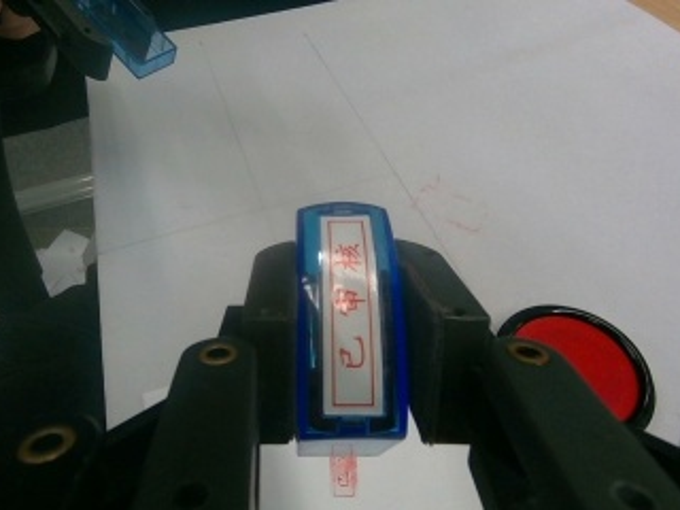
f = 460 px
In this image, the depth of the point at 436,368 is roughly 77 millimetres.
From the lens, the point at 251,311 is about 77 millimetres away.
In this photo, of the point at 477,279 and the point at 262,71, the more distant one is the point at 262,71.
